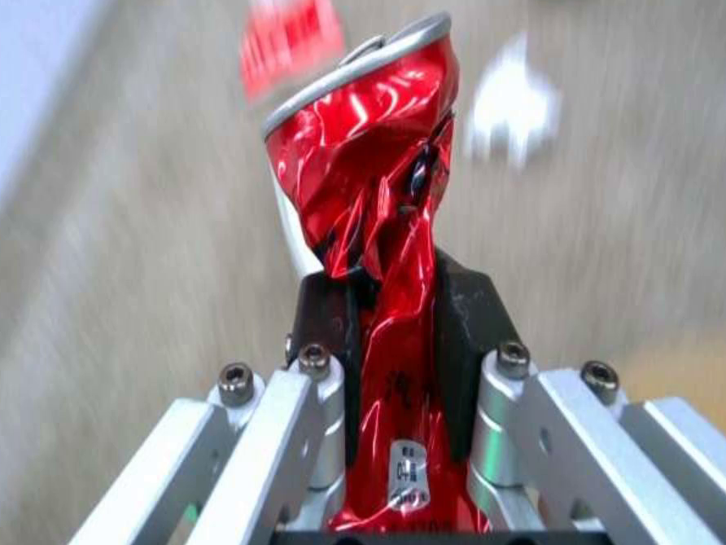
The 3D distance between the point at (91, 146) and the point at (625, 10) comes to 71.6cm.
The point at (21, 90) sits 68.4cm from the camera.
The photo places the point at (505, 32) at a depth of 44.6cm.
